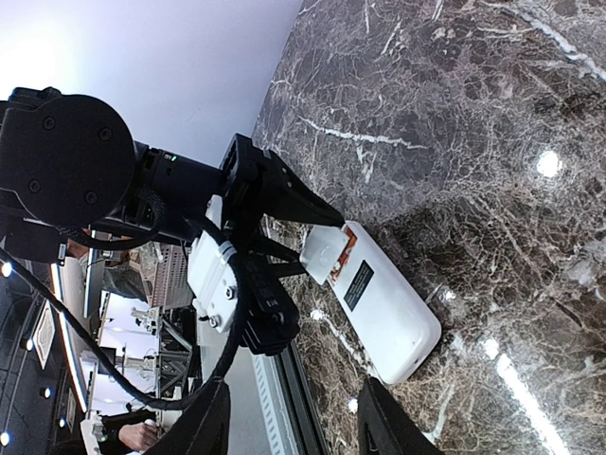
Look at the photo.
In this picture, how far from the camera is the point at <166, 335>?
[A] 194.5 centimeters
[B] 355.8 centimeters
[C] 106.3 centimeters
B

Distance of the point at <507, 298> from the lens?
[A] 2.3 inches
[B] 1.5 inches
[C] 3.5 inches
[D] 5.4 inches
D

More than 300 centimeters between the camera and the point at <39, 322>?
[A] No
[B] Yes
B

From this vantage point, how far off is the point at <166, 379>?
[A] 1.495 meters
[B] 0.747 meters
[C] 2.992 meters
C

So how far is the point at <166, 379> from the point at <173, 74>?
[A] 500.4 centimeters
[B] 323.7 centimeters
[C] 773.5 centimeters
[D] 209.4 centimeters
B

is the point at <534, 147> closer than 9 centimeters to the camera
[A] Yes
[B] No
B

